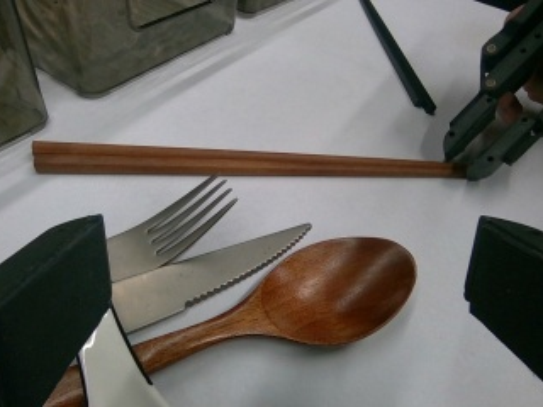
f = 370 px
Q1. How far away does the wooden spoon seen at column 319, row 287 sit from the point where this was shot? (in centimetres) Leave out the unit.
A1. 14.3

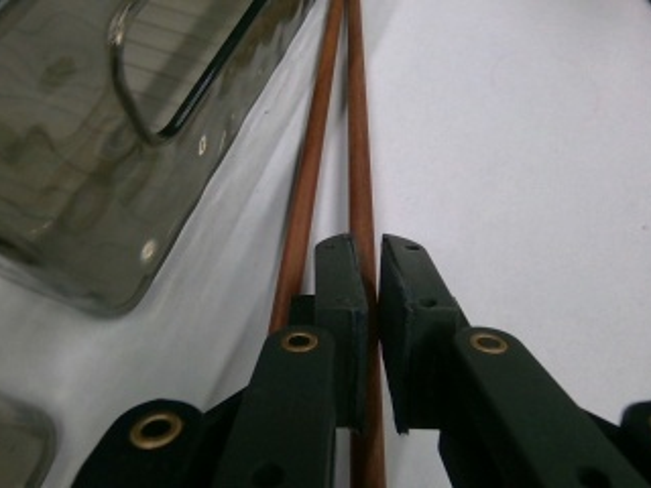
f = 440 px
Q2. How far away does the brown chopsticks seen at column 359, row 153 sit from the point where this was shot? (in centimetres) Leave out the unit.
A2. 13.3

